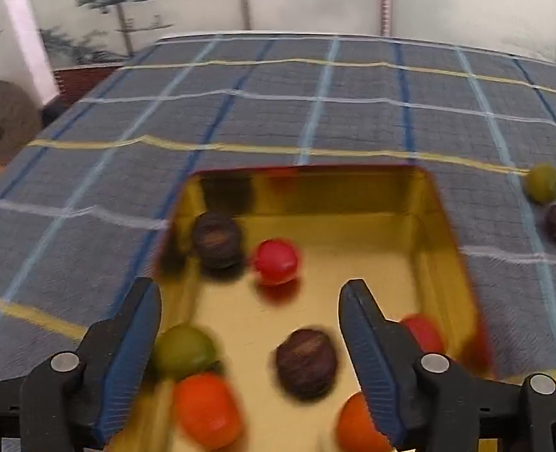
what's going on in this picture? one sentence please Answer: a gripper is over a gold-coloured container holding round red, orange, green and dark purple fruit-like things, on a grey checked cloth.
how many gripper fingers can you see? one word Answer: two
Range to the point at x=24, y=338? Reply in plain English. Answer: From the viewpoint of this photo, the point at x=24, y=338 is 23.5 cm away.
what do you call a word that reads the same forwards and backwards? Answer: it's called a palindrome.
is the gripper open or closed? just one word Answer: open
Please tell me the depth of the point at x=1, y=205 as seen from the camera. Reply in plain English. Answer: Seen from the camera, the point at x=1, y=205 lies at a depth of 34.2 cm.
Find the depth of the gold tin at x=446, y=224. Reply in plain English. Answer: The gold tin at x=446, y=224 appears at a camera distance of 23.0 cm.
